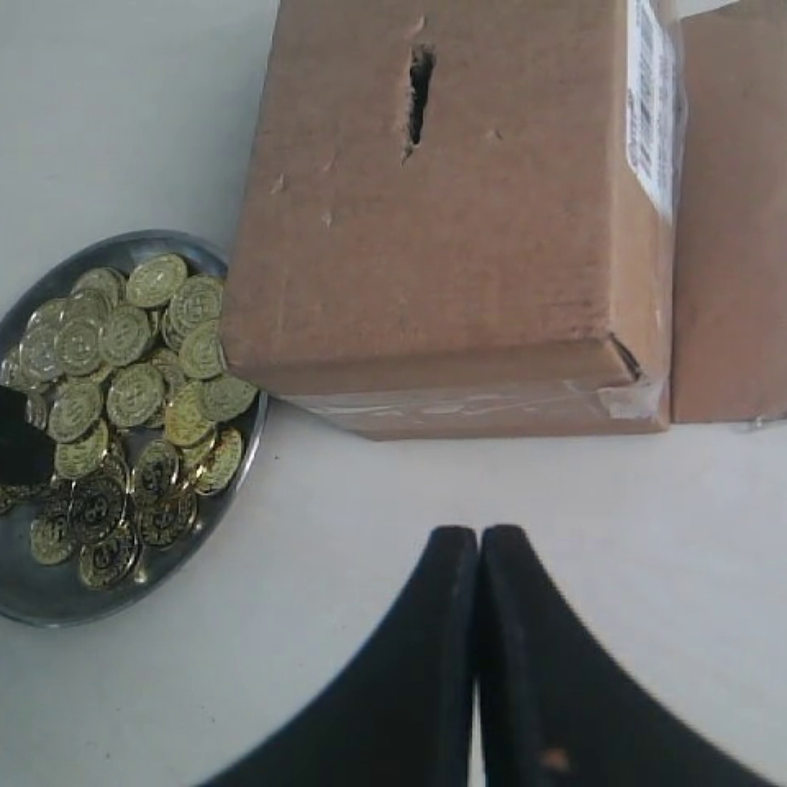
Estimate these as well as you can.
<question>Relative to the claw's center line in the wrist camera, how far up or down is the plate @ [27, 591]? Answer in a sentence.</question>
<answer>You need 171 millimetres down.</answer>
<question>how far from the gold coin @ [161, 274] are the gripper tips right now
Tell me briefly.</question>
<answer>358 millimetres in a straight line.</answer>
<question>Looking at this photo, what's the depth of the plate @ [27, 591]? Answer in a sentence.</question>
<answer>It's about 397 millimetres away.</answer>
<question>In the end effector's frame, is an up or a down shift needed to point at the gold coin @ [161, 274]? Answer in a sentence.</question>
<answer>Shift down.</answer>
